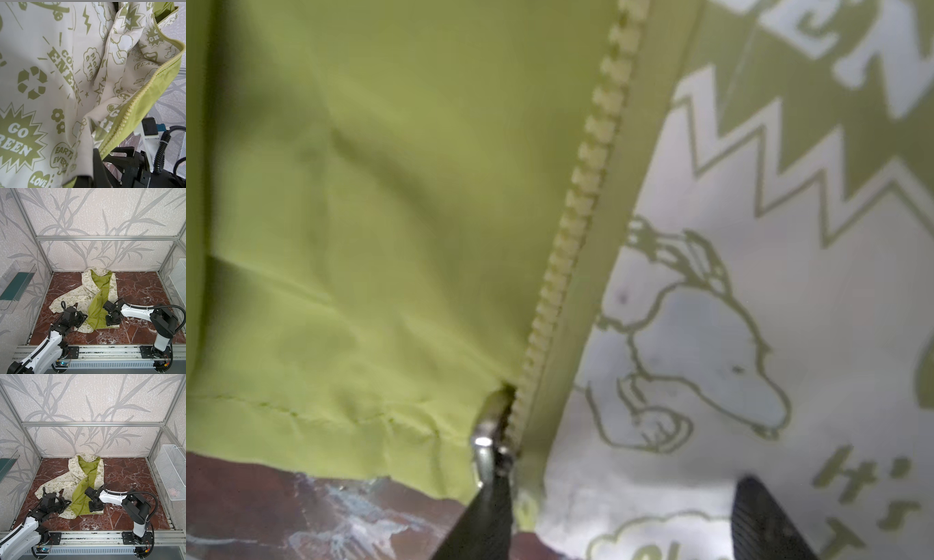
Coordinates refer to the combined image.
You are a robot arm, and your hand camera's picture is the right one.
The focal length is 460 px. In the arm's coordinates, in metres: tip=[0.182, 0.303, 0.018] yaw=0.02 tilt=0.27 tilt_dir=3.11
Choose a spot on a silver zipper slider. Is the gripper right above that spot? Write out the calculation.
Silver zipper slider: pixel (488, 439)
Spot straight below the gripper: (615, 485)
Gap right in the picture ~ -0.027 m
Gap up in the picture ~ 0.008 m
Picture right, in the arm's axes = (cos(yaw), sin(yaw)) = (cos(0.02), sin(0.02)) = (1.000, 0.020)
Picture up, in the arm's axes = (-sin(yaw), cos(yaw)) = (-0.020, 1.000)
Move = gap right * picture right + gap up * picture up = -0.027 * (1.000, 0.020) + 0.008 * (-0.020, 1.000) = (-0.027, 0.007) m
New position = tip + move = (0.182, 0.303) + (-0.027, 0.007) = (0.155, 0.310) m
Distance to move = sqrt((-0.027)**2 + 0.007**2) = 0.028 m
Lined up (within 0.02 m)? 0.028 >= 0.02, so no
